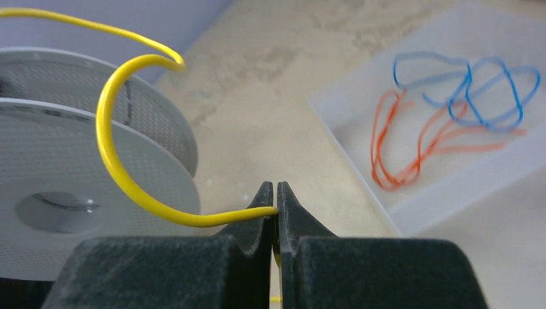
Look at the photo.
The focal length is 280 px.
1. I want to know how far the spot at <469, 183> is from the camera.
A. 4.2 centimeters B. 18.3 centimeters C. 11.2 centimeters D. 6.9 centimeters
B. 18.3 centimeters
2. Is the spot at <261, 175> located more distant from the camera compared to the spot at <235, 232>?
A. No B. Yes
B. Yes
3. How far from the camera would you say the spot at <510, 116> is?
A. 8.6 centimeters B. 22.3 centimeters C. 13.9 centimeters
B. 22.3 centimeters
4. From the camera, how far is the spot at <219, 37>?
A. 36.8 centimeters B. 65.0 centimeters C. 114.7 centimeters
B. 65.0 centimeters
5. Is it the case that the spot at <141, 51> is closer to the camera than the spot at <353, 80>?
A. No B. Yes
A. No
